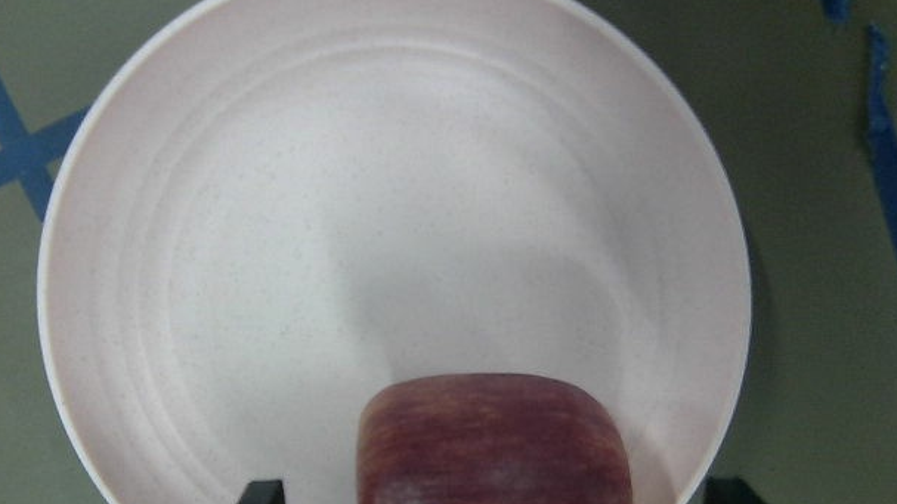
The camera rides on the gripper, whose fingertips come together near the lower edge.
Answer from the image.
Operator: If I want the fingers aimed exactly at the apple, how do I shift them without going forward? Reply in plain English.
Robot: Depth aside, aligning with the apple needs a move of 0.000 meters to the right and 0.006 meters up.
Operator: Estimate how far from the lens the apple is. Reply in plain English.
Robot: Looking through the camera, the apple is about 0.150 meters away.
